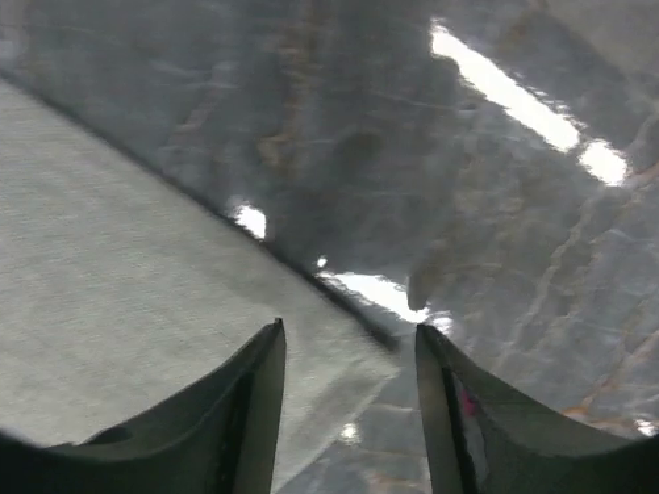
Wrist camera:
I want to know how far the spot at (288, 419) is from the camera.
Around 18.2 centimetres.
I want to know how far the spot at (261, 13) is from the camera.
Around 12.4 centimetres.
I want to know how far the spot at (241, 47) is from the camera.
Around 12.8 centimetres.
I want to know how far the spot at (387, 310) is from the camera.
Around 15.9 centimetres.
